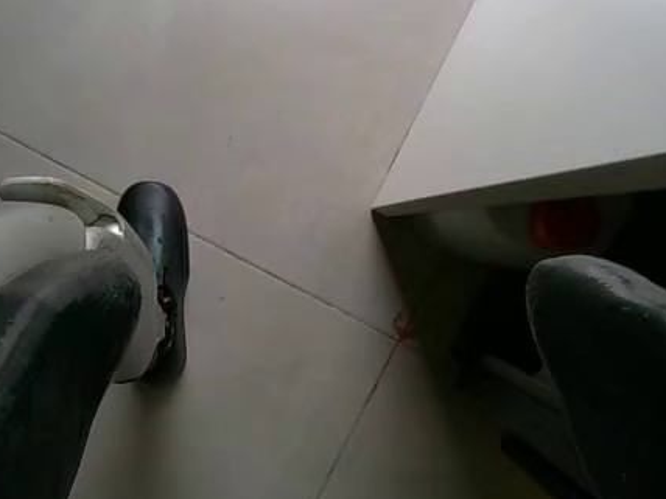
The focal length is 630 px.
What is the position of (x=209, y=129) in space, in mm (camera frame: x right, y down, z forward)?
(-130, -126, 647)

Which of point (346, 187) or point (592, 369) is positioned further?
point (346, 187)

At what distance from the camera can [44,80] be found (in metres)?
0.625

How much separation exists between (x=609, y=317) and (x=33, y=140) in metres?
0.656

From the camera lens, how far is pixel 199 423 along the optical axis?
661 millimetres

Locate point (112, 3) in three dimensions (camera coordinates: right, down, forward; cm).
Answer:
(-23.0, -25.7, 62.8)

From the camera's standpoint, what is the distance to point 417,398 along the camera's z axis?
0.688 metres

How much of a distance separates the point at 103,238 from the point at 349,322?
400 millimetres

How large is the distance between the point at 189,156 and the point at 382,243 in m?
0.223

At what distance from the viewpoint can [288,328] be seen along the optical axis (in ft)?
2.192

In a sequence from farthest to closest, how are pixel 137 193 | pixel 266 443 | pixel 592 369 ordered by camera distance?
1. pixel 266 443
2. pixel 137 193
3. pixel 592 369

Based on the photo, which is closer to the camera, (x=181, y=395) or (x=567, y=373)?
(x=567, y=373)

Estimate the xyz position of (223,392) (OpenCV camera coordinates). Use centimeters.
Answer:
(-11.6, 15.0, 66.3)

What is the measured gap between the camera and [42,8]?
62.0cm

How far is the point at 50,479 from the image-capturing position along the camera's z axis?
71 mm

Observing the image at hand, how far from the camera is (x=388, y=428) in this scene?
0.686 m

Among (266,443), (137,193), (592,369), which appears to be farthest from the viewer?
(266,443)

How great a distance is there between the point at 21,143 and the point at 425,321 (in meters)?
0.465

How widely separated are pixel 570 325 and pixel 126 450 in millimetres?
641

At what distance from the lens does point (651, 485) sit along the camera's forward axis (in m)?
0.078

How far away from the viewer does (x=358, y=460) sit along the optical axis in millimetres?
684

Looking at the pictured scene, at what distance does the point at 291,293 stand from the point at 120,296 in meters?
0.572

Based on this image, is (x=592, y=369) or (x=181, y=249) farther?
(x=181, y=249)
